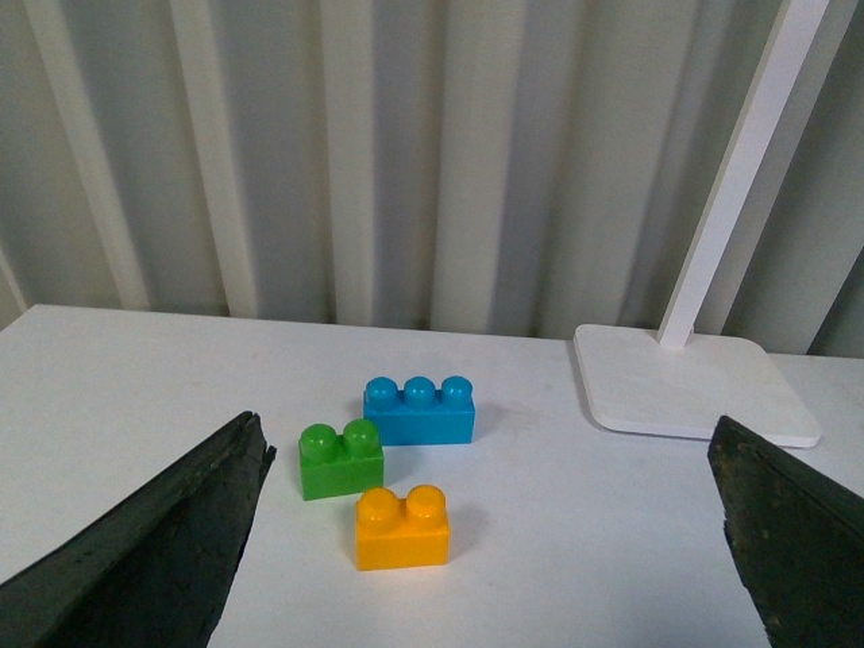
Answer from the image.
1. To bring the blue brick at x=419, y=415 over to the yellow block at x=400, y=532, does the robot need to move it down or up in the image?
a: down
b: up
a: down
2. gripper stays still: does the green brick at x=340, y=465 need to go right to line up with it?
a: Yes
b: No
a: Yes
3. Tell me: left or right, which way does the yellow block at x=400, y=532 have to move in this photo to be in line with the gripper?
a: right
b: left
a: right
